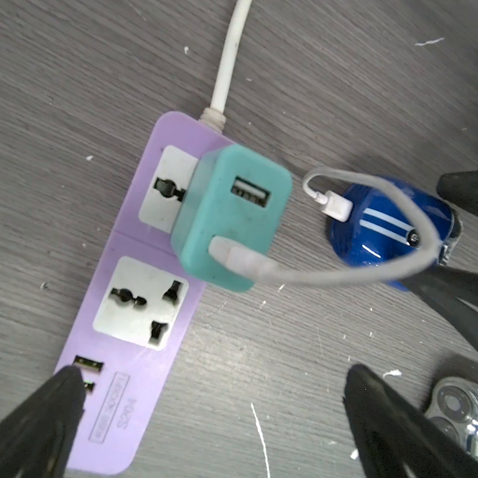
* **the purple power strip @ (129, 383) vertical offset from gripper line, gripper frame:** 3 centimeters down
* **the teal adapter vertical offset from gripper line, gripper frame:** 6 centimeters up
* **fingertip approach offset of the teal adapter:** 2 centimeters
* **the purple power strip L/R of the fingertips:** left
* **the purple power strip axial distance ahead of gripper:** 2 centimeters
